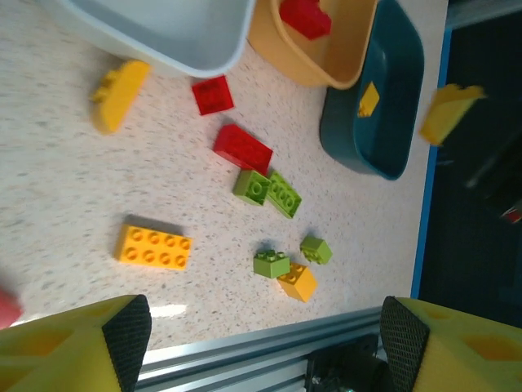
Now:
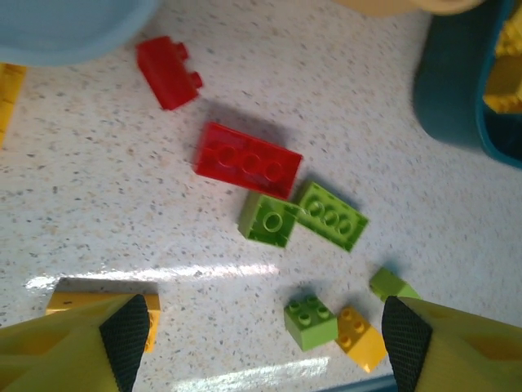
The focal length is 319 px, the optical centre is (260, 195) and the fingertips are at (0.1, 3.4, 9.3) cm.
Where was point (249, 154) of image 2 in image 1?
[248, 145]
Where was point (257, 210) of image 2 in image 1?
[250, 179]
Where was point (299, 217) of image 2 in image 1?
[266, 192]
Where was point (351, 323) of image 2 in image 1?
[294, 267]
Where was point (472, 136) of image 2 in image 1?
[352, 150]
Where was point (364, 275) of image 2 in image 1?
[297, 240]
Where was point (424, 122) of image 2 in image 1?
[325, 146]
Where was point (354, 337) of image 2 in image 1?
[297, 275]
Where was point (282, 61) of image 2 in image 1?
[259, 100]
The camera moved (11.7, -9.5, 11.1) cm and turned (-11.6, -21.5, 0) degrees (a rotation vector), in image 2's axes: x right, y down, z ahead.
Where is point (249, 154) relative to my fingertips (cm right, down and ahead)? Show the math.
Same point in image 1: (248, 145)
Lens distortion: small
With the camera's turn undone = (248, 145) rotated by (11.6, 21.5, 0) degrees = (375, 70)
Parallax in x = 375 - 249 = 126 px
Pixels from centre = 375 - 260 = 115 px
Depth = (focal length * move right - pixels from centre * move ahead) / parallax = (319 * 11.7 - 115 * 11.1) / 126 = (3732.3 - 1276.5) / 126 = 2455.8 / 126 = 19.5 cm
Right of the camera = (x - centre x) * depth / focal length = (249 - 260) * 19.5 / 319 = -0.7 cm
Down from the camera = (y - centre y) * depth / focal length = (154 - 195) * 19.5 / 319 = -2.5 cm
From the fingertips = (right, down, depth) - fingertips = (-0.7, -2.5, 19.5) - (0.1, 3.4, 9.3) = (-0.8, -5.9, 10.2) cm
Is that point where the fingertips would close? no
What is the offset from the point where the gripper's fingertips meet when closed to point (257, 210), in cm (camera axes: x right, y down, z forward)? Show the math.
Same point in image 1: (250, 179)
Lens distortion: small
With the camera's turn undone = (250, 179) rotated by (11.6, 21.5, 0) degrees = (376, 109)
Parallax in x = 376 - 257 = 119 px
Pixels from centre = 376 - 260 = 116 px
Depth = (focal length * move right - pixels from centre * move ahead) / parallax = (319 * 11.7 - 116 * 11.1) / 119 = (3732.3 - 1287.6) / 119 = 2444.7 / 119 = 20.5 cm
Right of the camera = (x - centre x) * depth / focal length = (257 - 260) * 20.5 / 319 = -0.2 cm
Down from the camera = (y - centre y) * depth / focal length = (210 - 195) * 20.5 / 319 = 1.0 cm
From the fingertips = (right, down, depth) - fingertips = (-0.2, 1.0, 20.5) - (0.1, 3.4, 9.3) = (-0.3, -2.4, 11.2) cm
Is that point where the fingertips would close? no
